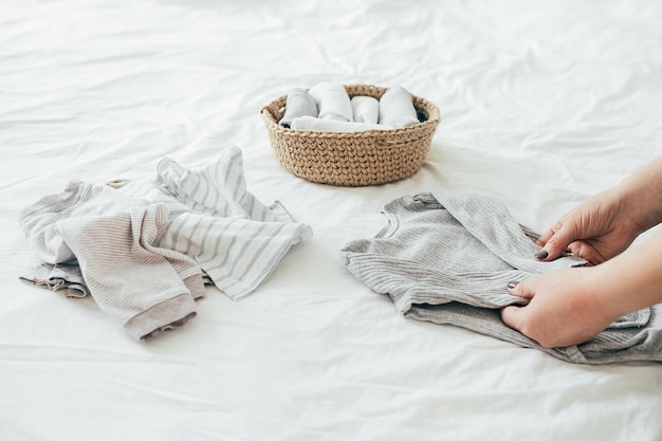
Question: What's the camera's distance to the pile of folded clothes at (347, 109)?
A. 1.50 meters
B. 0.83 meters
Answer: A

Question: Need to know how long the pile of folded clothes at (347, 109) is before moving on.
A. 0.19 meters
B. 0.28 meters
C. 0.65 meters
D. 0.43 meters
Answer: A

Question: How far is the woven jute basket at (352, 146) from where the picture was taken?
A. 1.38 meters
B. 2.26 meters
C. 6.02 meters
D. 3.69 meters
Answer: A

